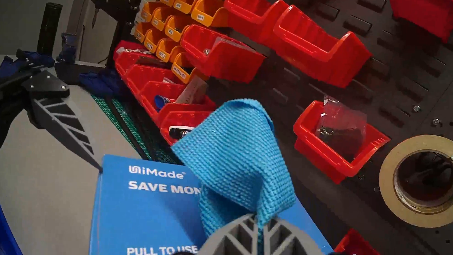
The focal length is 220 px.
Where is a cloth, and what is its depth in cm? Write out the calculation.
Position in the image: (232, 152)
Endpoints: (201, 182), (279, 150)
Apparent size = √((279 − 201)² + (182 − 150)²) = 84 px
Actual size ≈ 4.6 cm
Distance = focal length × actual size ÷ apparent size = 220 × 4.6 ÷ 84 = 12.0 cm
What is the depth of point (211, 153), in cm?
12.3
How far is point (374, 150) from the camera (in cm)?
26.2
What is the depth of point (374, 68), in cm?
37.7
